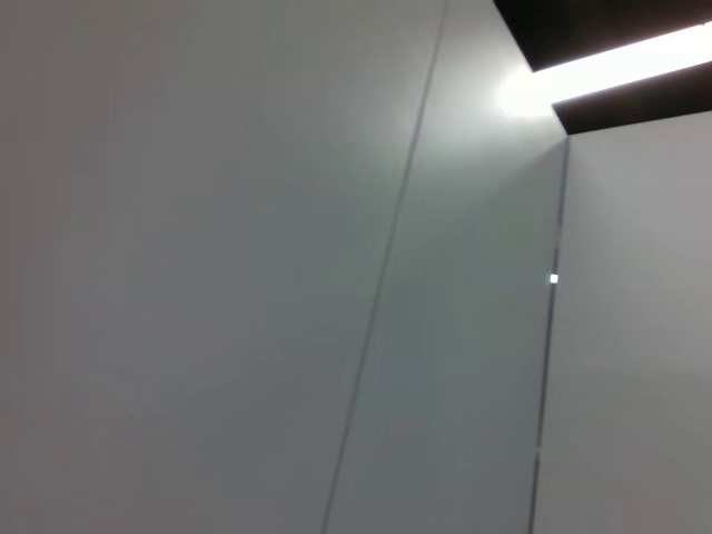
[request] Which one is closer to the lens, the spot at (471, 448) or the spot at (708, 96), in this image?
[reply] the spot at (471, 448)
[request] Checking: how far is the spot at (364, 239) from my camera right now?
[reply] roughly 618 millimetres
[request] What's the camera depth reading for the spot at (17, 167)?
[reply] roughly 375 millimetres
